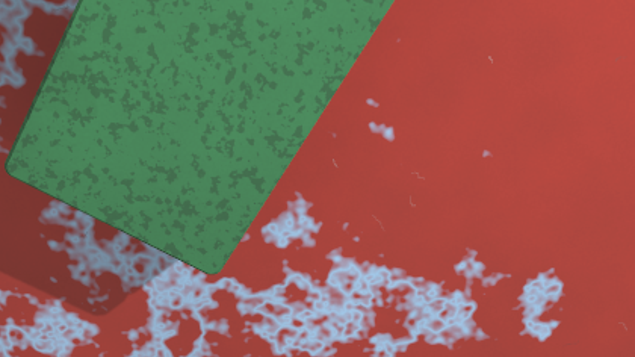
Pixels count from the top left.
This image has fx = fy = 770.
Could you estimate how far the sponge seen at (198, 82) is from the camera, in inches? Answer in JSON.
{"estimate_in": 7.7}
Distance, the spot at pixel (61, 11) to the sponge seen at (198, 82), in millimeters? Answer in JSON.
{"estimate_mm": 53}
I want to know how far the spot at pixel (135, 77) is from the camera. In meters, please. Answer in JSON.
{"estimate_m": 0.193}
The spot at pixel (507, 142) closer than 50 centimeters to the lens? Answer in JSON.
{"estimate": true}
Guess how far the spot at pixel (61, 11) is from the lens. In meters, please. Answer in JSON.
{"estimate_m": 0.217}
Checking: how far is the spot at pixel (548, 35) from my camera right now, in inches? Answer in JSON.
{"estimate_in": 8.9}
